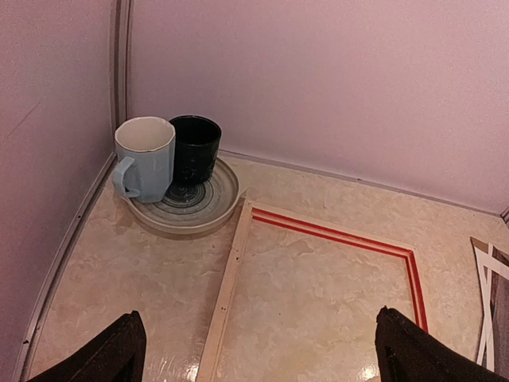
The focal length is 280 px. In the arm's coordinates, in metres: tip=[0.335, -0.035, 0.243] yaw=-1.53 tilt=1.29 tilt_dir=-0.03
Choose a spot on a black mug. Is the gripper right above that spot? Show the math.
Black mug: at (195, 148)
Going straight down, the gripper lands: below the picture
Gap right in the picture ≈ -0.055 m
Gap up in the picture ≈ 0.297 m
Picture right, in the arm's axes = (cos(yaw), sin(yaw)) = (cos(-1.53), sin(-1.53)) = (0.041, -0.999)
Picture up, in the arm's axes = (-sin(yaw), cos(yaw)) = (0.999, 0.041)
Move = gap right * picture right + gap up * picture up = -0.055 * (0.041, -0.999) + 0.297 * (0.999, 0.041) = (0.294, 0.067) m
Goal = tip + move = (0.335, -0.035) + (0.294, 0.067) = (0.629, 0.032) m
Length of the move = sqrt(0.294^2 + 0.067^2) = 0.302 m
Lined up (within 0.02 m)? 0.302 >= 0.02, so no
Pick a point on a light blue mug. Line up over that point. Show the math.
Light blue mug: at (145, 157)
Going straight down, the gripper lands: below the picture
Gap right in the picture ≈ -0.111 m
Gap up in the picture ≈ 0.235 m
Picture right, in the arm's axes = (cos(yaw), sin(yaw)) = (cos(-1.53), sin(-1.53)) = (0.041, -0.999)
Picture up, in the arm's axes = (-sin(yaw), cos(yaw)) = (0.999, 0.041)
Move = gap right * picture right + gap up * picture up = -0.111 * (0.041, -0.999) + 0.235 * (0.999, 0.041) = (0.230, 0.121) m
Goal = tip + move = (0.335, -0.035) + (0.230, 0.121) = (0.565, 0.086) m
Length of the move = sqrt(0.230^2 + 0.121^2) = 0.260 m
Lined up before moving (within 0.02 m)? 0.260 >= 0.02, so no
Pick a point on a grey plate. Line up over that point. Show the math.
Grey plate: at (215, 203)
Going straight down, the gripper lands: below the picture
Gap right in the picture ≈ -0.011 m
Gap up in the picture ≈ 0.277 m
Picture right, in the arm's axes = (cos(yaw), sin(yaw)) = (cos(-1.53), sin(-1.53)) = (0.041, -0.999)
Picture up, in the arm's axes = (-sin(yaw), cos(yaw)) = (0.999, 0.041)
Move = gap right * picture right + gap up * picture up = -0.011 * (0.041, -0.999) + 0.277 * (0.999, 0.041) = (0.276, 0.022) m
Goal = tip + move = (0.335, -0.035) + (0.276, 0.022) = (0.611, -0.013) m
Length of the move = sqrt(0.276^2 + 0.022^2) = 0.277 m
Lined up before moving (within 0.02 m)? 0.277 >= 0.02, so no
